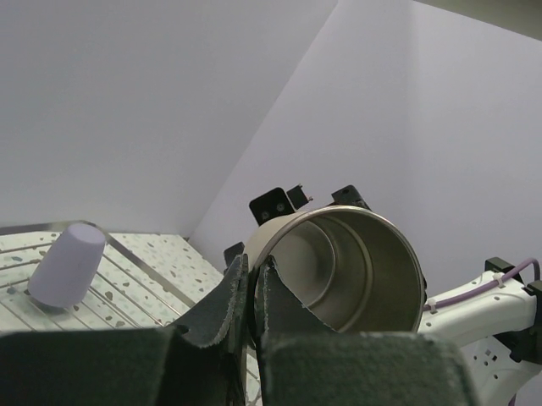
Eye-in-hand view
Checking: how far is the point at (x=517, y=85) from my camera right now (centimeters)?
about 74.9 cm
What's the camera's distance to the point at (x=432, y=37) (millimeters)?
about 838 mm
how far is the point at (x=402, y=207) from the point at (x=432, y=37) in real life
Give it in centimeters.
about 44.4 cm
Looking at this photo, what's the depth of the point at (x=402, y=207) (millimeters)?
about 833 mm
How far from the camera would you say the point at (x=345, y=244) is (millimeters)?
about 179 mm
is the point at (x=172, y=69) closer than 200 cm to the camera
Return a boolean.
true
